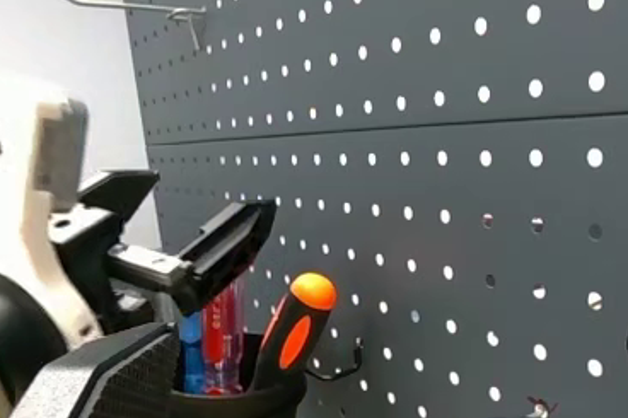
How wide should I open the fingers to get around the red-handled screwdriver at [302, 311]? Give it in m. 0.024 m
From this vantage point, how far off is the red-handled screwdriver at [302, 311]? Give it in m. 0.321 m
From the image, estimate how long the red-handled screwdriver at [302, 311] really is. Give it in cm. 6.2 cm
